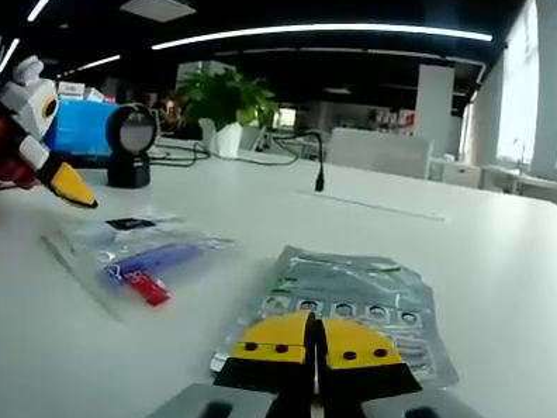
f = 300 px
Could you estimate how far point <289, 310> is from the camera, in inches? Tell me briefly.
Maybe 7 inches.
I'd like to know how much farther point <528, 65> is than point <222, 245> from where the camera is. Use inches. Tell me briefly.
It's 65 inches farther away.
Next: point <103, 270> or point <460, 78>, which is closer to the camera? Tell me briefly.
Point <103, 270>, by the look of it.
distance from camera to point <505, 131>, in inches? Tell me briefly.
I'd say 108 inches.
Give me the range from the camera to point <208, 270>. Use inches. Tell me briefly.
Its depth is about 9 inches.
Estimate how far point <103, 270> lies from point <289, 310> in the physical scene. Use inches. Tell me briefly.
6 inches or so.
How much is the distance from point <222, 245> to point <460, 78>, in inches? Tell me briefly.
I get 222 inches.
